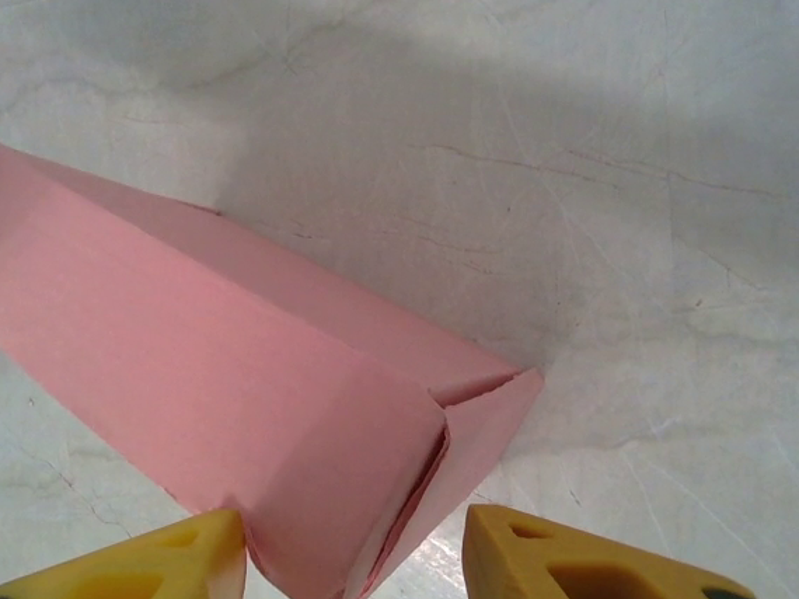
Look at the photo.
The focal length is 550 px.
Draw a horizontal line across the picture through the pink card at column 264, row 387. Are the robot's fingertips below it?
Yes.

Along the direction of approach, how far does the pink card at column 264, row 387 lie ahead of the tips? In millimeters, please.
That'd be 21 millimeters.

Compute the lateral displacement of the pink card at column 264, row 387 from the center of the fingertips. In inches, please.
0.7 inches to the left or so.

